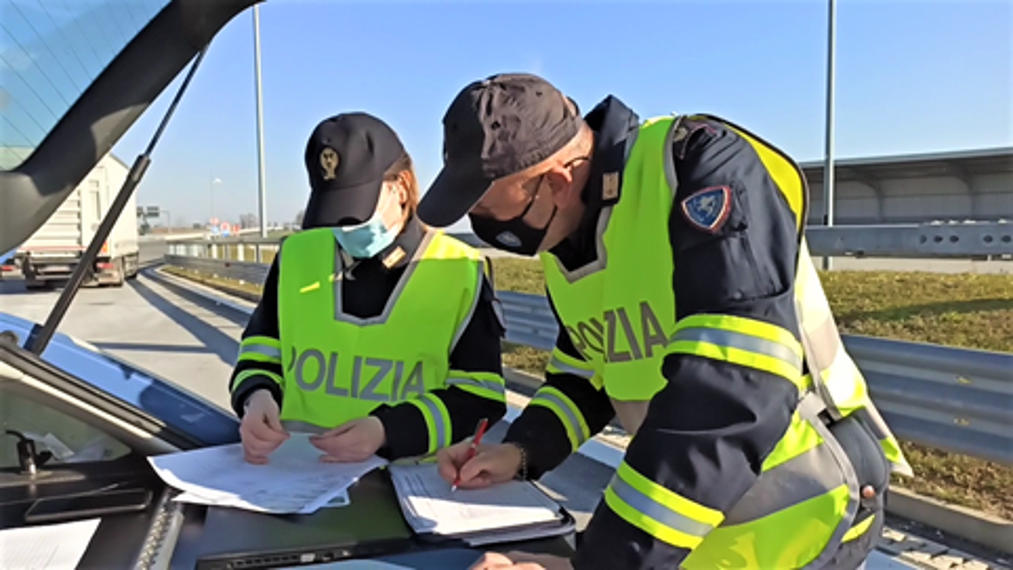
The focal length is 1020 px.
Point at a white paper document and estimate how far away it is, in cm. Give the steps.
Location: (261, 480)
Opposite edges: (156, 472), (385, 463)
Size in pixels = √((385 - 156)² + (472 - 463)²) = 229 px
Real size ≈ 33.3 cm
Distance = focal length × real size / size in pixels = 1020 × 33.3 / 229 = 148.3 cm
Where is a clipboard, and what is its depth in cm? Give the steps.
Location: (476, 510)
Opposite edges: (398, 499), (574, 524)
Size in pixels = √((574 - 398)² + (524 - 499)²) = 178 px
Real size ≈ 23.7 cm
Distance = focal length × real size / size in pixels = 1020 × 23.7 / 178 = 135.8 cm
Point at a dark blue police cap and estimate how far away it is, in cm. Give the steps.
Location: (497, 139)
Opposite edges: (419, 211), (553, 87)
Size in pixels = √((553 - 419)² + (211 - 87)²) = 183 px
Real size ≈ 21.6 cm
Distance = focal length × real size / size in pixels = 1020 × 21.6 / 183 = 120.4 cm
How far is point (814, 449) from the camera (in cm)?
119.1
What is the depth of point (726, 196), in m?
1.112
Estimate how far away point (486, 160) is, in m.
1.197
